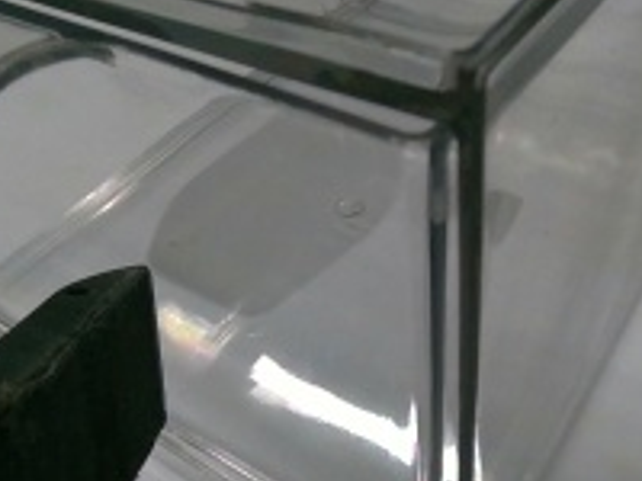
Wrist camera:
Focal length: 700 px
> Report the depth value at the spot at x=633, y=405. Use meters. Digits only.
0.146
> How much distance lies between the spot at x=633, y=405 and the spot at x=123, y=286, point to point, in meters? Digits only.
0.115
> Length of the straight line joining the spot at x=178, y=360 and the spot at x=329, y=460, in meters? Digits only.
0.047
> In terms of distance to the camera, which is greater: the spot at x=325, y=319 or the spot at x=123, y=286?
spot at x=325, y=319
> How far does the camera sit from the spot at x=357, y=415, in meters? Digits only.
0.154
> How far from the camera would you say the spot at x=329, y=460 is, in meters? Digits only.
0.147
> The spot at x=178, y=360 is how far from the camera, in meters? Digits only.
0.172
> Can you tell how far the spot at x=207, y=293 is from the camera, in meters? Digits only.
0.186
